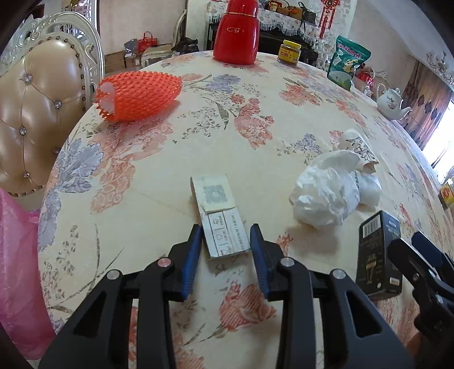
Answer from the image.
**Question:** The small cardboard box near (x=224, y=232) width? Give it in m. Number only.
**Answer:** 0.027

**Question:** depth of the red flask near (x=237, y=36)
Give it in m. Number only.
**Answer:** 0.360

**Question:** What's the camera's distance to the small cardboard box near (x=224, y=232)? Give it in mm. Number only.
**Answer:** 117

